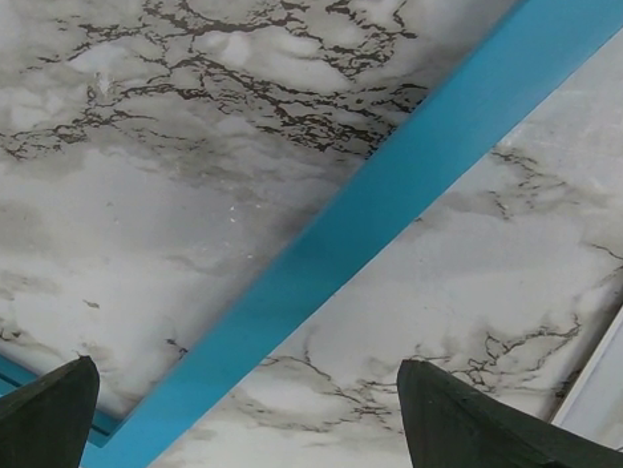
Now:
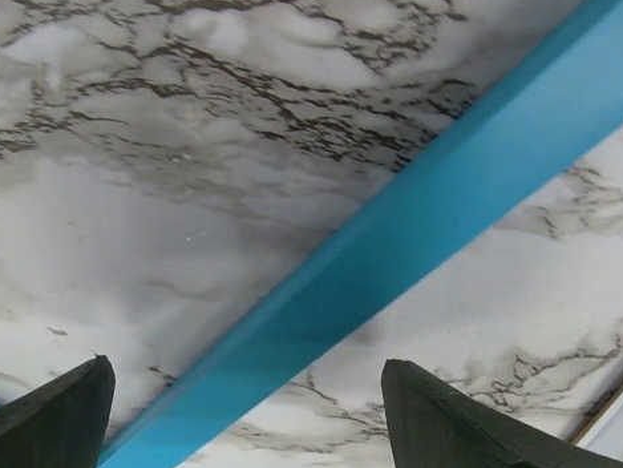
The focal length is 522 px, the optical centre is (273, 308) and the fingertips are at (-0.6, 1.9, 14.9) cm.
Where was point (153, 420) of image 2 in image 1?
[164, 393]
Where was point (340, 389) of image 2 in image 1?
[333, 364]
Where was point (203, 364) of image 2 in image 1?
[211, 337]
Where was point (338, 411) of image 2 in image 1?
[332, 387]
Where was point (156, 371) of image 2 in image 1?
[172, 344]
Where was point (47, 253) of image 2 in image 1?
[88, 231]
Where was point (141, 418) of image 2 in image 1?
[155, 391]
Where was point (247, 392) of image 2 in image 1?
[242, 364]
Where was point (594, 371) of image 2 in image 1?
[559, 350]
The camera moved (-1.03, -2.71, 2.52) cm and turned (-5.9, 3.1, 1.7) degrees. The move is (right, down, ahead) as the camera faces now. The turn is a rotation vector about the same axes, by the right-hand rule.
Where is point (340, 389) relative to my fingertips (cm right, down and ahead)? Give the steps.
Same point in image 1: (333, 364)
Lens distortion: small
Corrected for the turn = (333, 364) rotated by (5.9, -3.1, -1.7) degrees = (305, 309)
Disparity in y = 309 - 389 = -80 px
Pixels from centre = 309 - 308 = 1 px
Depth = (focal length × move down - pixels from centre × move ahead) / disparity = (522 × (-2.71) - 1 × 2.52) / (-80) = (-1414.62 - 2.52) / (-80) = -1417.14 / (-80) = 17.7 cm
Right of the camera = (x - centre x) × depth / focal length = (340 - 273) × 17.7 / 522 = 2.3 cm
Down from the camera = (y - centre y) × depth / focal length = (389 - 308) × 17.7 / 522 = 2.7 cm
Offset = (right, down, depth) - fingertips = (2.3, 2.7, 17.7) - (-0.6, 1.9, 14.9) = (2.9, 0.8, 2.8) cm
Between the fingers? no
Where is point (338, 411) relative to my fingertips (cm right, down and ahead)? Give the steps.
Same point in image 1: (332, 387)
Lens distortion: small
Corrected for the turn = (332, 387) rotated by (5.9, -3.1, -1.7) degrees = (305, 331)
Disparity in y = 331 - 411 = -80 px
Pixels from centre = 331 - 308 = 23 px
Depth = (focal length × move down - pixels from centre × move ahead) / disparity = (522 × (-2.71) - 23 × 2.52) / (-80) = (-1414.62 - 57.96) / (-80) = -1472.58 / (-80) = 18.4 cm
Right of the camera = (x - centre x) × depth / focal length = (338 - 273) × 18.4 / 522 = 2.3 cm
Down from the camera = (y - centre y) × depth / focal length = (411 - 308) × 18.4 / 522 = 3.6 cm
Offset = (right, down, depth) - fingertips = (2.3, 3.6, 18.4) - (-0.6, 1.9, 14.9) = (2.9, 1.7, 3.5) cm
Between the fingers? no
